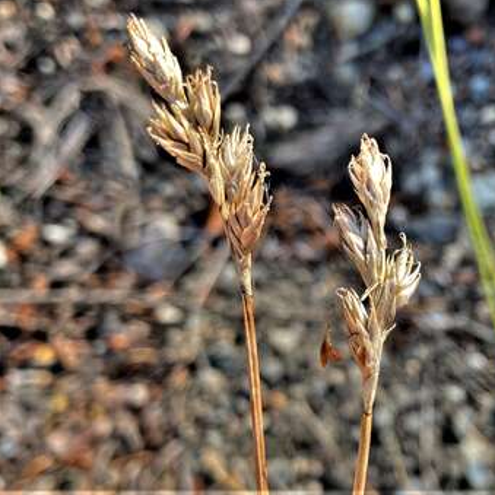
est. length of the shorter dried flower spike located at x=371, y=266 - 2.6 cm
